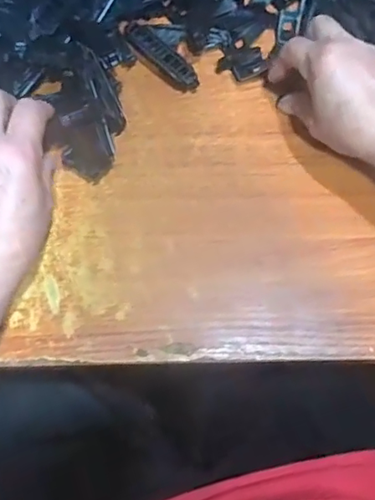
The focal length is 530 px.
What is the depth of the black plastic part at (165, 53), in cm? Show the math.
Edges: (126, 26), (196, 88)
Real size ≈ 8.2 cm
Size in the image = √((196 − 126)² + (88 − 26)²) = 94 px
Depth = focal length × real size / size in the image = 530 × 8.2 / 94 = 46.2 cm
